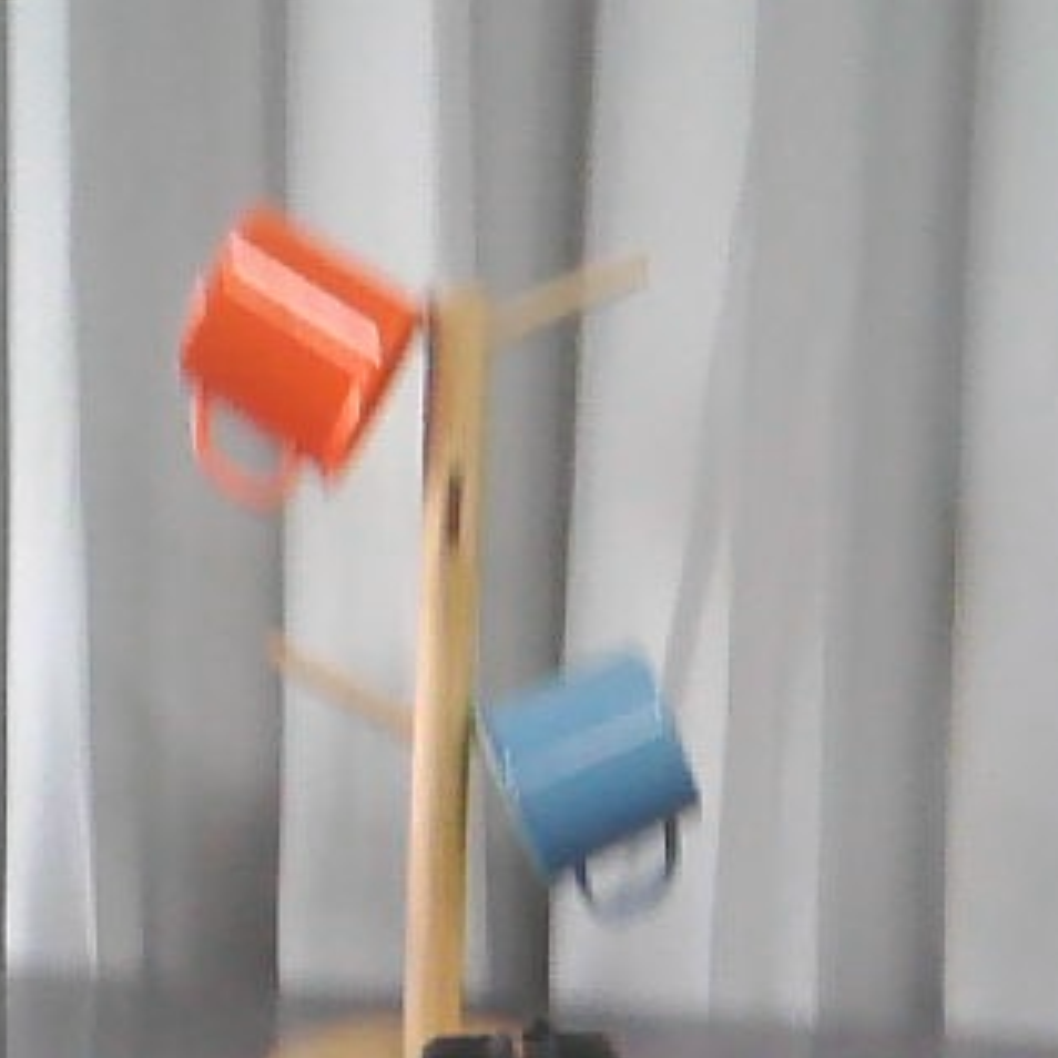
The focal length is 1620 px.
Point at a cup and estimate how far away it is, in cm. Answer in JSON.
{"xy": [297, 337], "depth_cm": 56.8}
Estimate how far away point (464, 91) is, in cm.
73.8
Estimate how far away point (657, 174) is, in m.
0.709
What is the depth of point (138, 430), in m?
0.788
